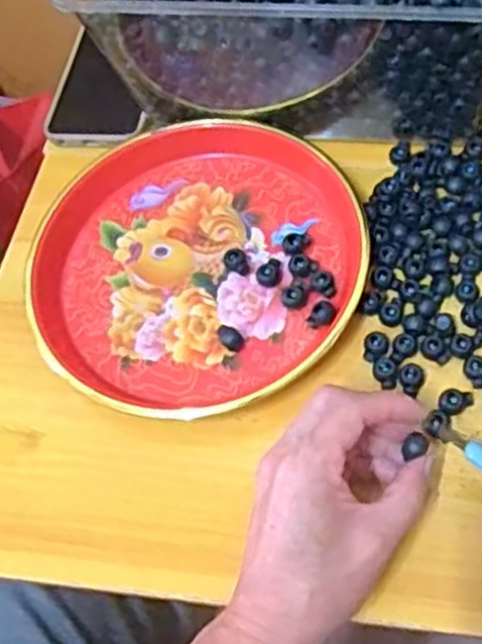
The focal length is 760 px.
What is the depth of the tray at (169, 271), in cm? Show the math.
Edge pixels: (26, 274), (368, 274)
Actual size ≈ 23.4 cm
Size in the image = 368 - 26 = 342 px
Depth = focal length * actual size / size in the image = 760 * 23.4 / 342 = 52.0 cm
